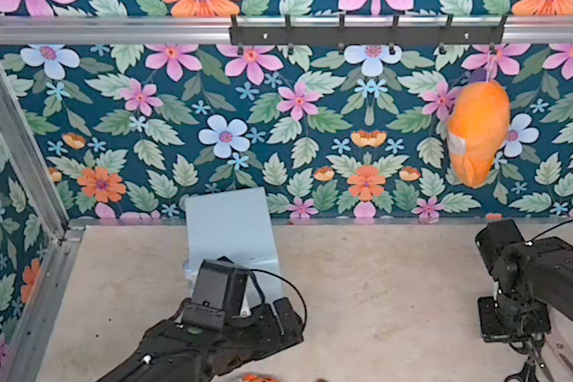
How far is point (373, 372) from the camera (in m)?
1.025
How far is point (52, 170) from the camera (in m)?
1.173
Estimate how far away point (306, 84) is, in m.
1.049
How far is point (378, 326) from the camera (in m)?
1.079
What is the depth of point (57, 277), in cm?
118.3
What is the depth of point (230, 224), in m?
1.005
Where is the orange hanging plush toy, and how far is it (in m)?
(480, 113), 0.985 m
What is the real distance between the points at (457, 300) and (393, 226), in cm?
21.9
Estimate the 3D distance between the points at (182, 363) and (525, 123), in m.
0.759
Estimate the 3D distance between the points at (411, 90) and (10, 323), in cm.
79.3
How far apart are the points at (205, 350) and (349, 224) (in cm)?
63.1
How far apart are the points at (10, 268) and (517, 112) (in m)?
0.916
